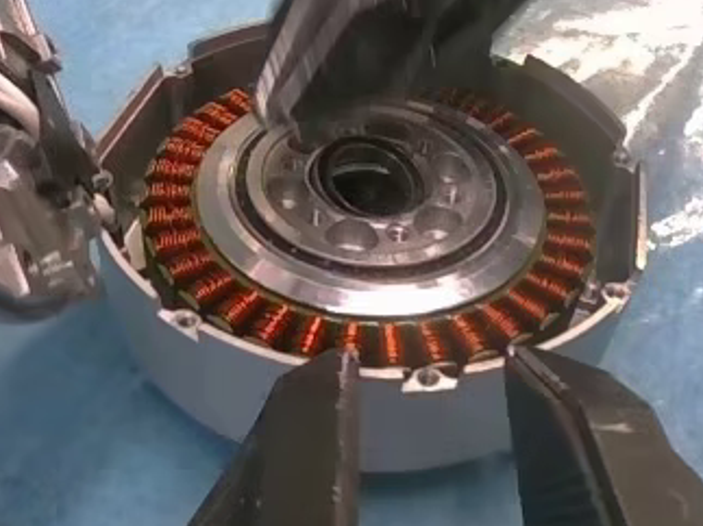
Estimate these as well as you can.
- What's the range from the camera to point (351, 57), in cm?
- About 12.4 cm.
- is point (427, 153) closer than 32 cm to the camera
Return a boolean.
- True
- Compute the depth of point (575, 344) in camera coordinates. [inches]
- About 4.7 in.
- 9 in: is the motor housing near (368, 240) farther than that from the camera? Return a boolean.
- False
